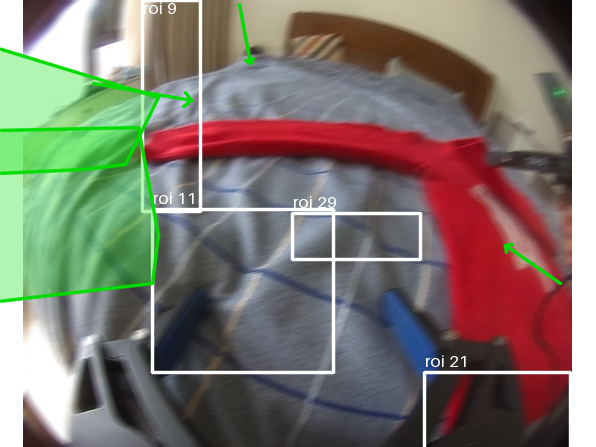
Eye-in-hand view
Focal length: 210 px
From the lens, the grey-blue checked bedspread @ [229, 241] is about 12 centimetres away.
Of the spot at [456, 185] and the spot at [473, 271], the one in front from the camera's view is the spot at [473, 271].
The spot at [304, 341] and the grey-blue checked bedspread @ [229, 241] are 7 centimetres apart.
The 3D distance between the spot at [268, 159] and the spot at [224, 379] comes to 17 centimetres.
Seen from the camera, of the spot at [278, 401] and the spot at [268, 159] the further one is the spot at [268, 159].
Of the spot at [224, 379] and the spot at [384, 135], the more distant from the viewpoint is the spot at [384, 135].
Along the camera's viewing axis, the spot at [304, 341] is 9 centimetres out.
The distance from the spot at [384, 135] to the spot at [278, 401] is 32 centimetres.
